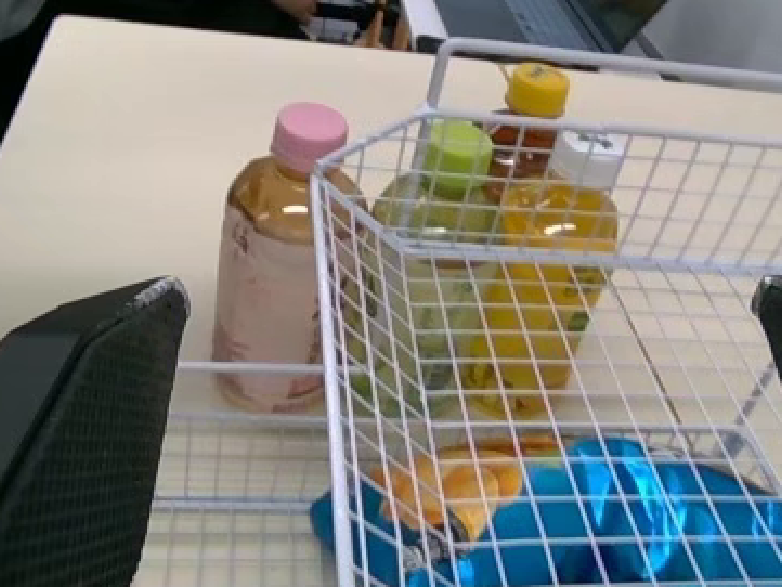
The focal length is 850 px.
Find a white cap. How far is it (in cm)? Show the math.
Pixel: (590, 161)
Edges: (551, 157), (622, 164)
Size in pixels = √((622 - 551)² + (164 - 157)²) = 71 px
Physical size ≈ 3.0 cm
Depth = focal length × physical size / size in pixels = 850 × 3.0 / 71 = 35.9 cm
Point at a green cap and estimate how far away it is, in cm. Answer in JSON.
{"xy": [460, 146], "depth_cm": 34.0}
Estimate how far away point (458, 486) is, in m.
0.277
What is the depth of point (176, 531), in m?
0.340
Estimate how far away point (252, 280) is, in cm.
35.4
